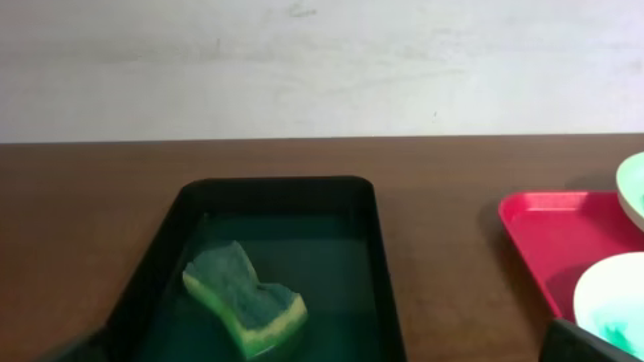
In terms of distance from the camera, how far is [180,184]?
0.516 meters

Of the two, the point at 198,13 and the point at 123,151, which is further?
the point at 123,151

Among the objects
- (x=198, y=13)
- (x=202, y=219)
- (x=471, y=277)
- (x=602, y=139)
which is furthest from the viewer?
(x=602, y=139)

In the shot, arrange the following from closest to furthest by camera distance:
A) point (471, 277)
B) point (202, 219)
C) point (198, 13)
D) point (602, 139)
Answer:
point (471, 277) < point (202, 219) < point (198, 13) < point (602, 139)

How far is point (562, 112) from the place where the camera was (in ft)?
1.966

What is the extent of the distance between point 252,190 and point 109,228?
151 millimetres

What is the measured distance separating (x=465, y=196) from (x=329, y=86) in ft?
0.783

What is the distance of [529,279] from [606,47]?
383mm

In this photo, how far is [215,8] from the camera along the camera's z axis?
0.544m

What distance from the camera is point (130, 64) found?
1.899ft

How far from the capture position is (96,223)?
450 millimetres

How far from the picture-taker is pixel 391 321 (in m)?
0.296

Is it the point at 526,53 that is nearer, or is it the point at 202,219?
the point at 202,219

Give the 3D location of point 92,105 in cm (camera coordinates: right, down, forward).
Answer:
(-32.1, -10.5, 60.8)

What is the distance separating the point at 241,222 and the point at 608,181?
42.3cm

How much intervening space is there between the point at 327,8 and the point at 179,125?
0.860 feet

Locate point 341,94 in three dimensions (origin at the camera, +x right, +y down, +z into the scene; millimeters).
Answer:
(27, -118, 593)

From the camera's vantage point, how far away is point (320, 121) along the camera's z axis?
0.614 metres

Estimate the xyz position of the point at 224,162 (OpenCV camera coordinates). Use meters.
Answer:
(-0.127, -0.024, 0.566)

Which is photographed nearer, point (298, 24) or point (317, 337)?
point (317, 337)

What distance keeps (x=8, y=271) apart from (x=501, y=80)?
60.0cm

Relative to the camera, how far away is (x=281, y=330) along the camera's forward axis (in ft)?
0.975

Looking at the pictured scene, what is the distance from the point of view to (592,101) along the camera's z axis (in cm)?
59.1
